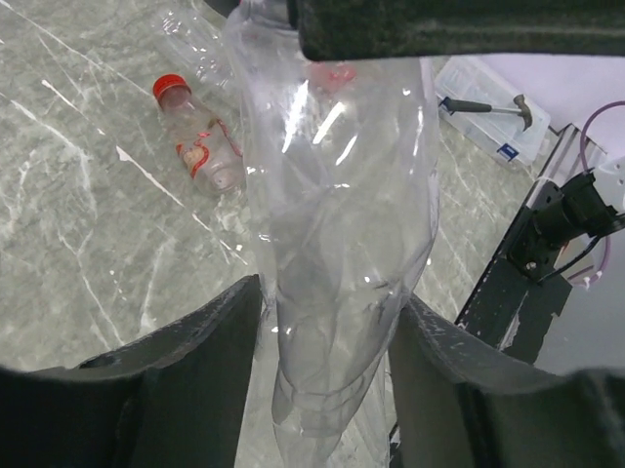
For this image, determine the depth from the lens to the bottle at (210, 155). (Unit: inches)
17.5 in
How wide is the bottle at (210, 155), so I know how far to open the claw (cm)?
5.7 cm
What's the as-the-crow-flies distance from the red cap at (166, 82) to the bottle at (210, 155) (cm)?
11.7 cm
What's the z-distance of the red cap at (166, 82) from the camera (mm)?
480 mm
